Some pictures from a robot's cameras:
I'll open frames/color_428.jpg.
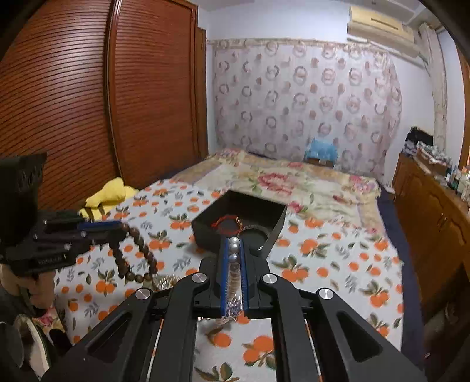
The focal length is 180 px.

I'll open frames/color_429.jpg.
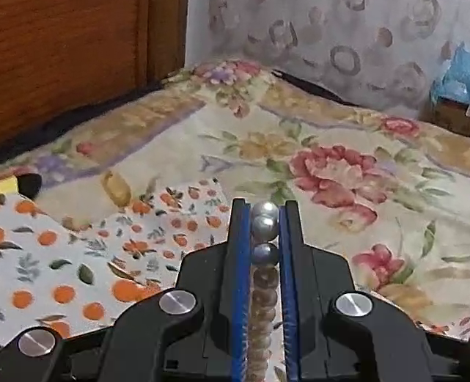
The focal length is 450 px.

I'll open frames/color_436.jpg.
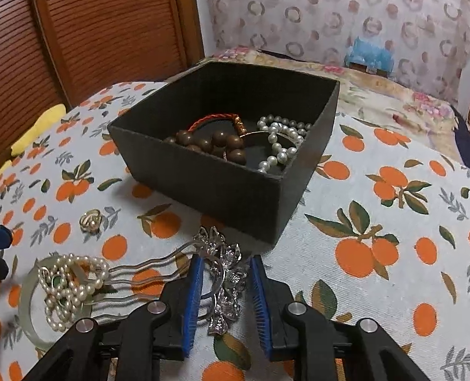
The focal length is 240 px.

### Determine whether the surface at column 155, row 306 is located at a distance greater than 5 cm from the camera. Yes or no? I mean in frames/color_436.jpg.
yes

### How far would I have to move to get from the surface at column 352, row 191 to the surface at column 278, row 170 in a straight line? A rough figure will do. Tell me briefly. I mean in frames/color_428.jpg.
58 cm or so.

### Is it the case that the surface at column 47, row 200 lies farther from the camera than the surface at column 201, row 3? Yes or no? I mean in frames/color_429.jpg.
no

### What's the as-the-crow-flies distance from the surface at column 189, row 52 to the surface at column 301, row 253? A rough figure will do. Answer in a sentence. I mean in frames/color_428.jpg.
My estimate is 148 cm.

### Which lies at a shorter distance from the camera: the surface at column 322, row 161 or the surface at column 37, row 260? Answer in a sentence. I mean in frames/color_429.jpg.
The surface at column 37, row 260 is closer.

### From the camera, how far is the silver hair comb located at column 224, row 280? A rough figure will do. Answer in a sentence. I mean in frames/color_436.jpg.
Its depth is about 12 cm.

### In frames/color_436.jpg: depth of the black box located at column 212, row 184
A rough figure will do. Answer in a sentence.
It's roughly 12 cm from the lens.

